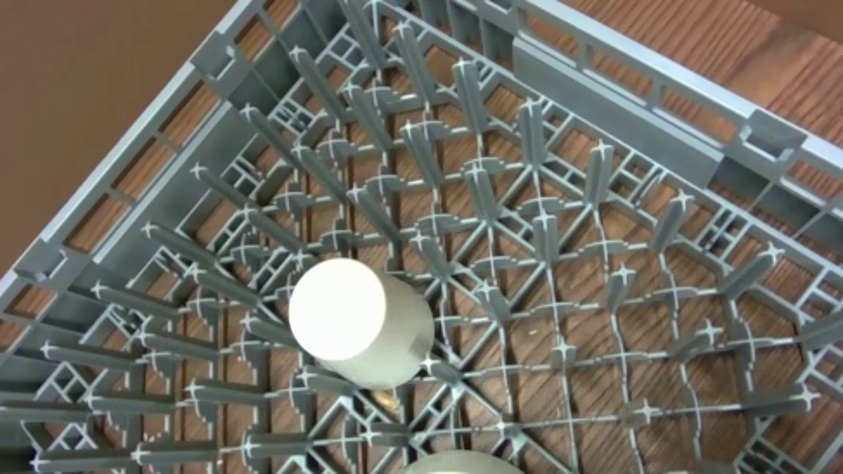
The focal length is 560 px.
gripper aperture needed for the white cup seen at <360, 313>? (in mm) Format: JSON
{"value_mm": 59}
